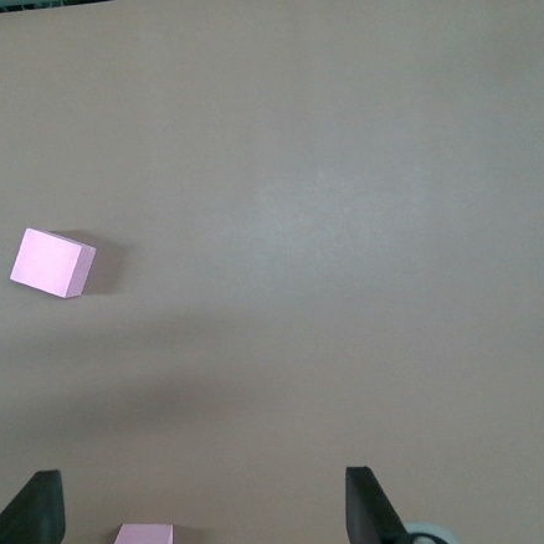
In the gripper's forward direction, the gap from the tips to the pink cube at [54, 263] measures 36.1cm.
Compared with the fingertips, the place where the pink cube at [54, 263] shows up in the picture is higher.
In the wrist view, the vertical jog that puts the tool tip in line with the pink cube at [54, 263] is 5.7cm up.
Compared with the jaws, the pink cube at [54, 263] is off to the left.
